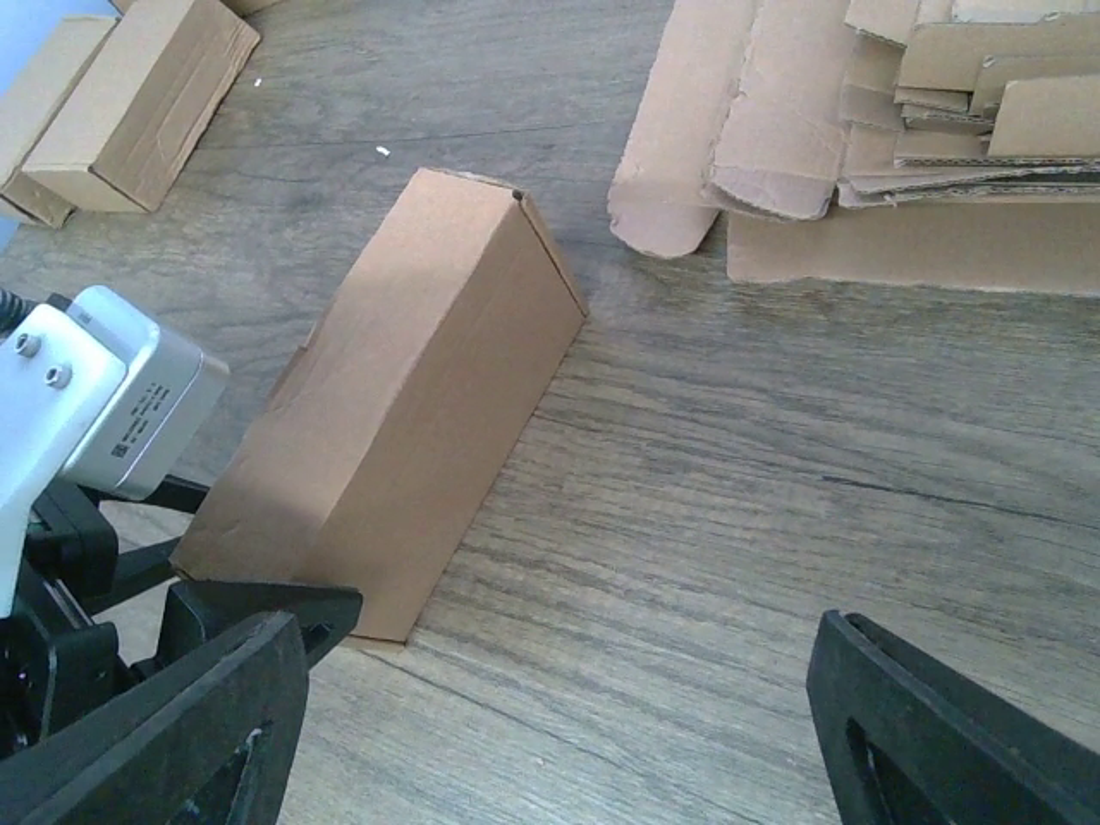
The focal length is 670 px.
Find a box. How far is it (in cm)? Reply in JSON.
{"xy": [361, 476], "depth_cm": 23.0}
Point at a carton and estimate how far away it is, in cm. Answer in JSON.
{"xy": [59, 64], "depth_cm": 56.1}
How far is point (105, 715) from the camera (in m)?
0.064
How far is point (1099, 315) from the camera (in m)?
0.244
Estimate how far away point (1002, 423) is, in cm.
24.2
